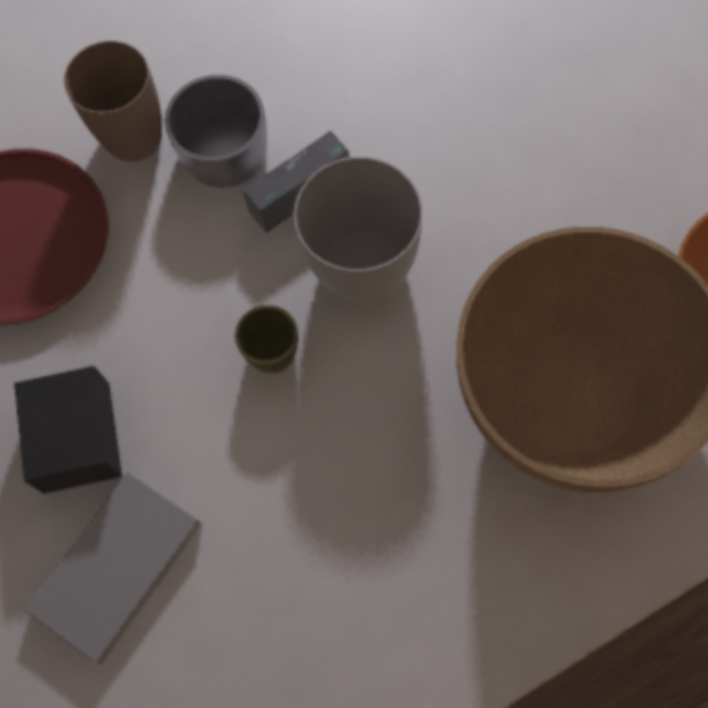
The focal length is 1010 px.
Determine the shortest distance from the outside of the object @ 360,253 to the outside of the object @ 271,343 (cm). 3.3 cm.
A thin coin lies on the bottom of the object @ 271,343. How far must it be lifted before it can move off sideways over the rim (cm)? 3.6 cm.
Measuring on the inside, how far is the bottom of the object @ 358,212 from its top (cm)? 8.8 cm.
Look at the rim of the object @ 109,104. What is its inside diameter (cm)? 6.3 cm.
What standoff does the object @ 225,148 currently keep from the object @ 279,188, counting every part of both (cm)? 2.1 cm.
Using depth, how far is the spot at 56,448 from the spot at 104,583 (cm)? 10.0 cm.
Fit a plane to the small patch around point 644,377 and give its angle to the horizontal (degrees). 44°.
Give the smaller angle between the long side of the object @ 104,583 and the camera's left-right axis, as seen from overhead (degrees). 56°.
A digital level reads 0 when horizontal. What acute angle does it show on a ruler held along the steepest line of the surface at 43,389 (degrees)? 0°.
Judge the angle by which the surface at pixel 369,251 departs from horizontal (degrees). 0°.
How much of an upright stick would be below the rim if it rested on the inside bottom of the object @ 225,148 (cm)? 4.4 cm.
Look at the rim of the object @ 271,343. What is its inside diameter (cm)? 4.1 cm.
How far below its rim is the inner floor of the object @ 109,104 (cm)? 8.3 cm.
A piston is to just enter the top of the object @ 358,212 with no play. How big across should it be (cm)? 8.8 cm.
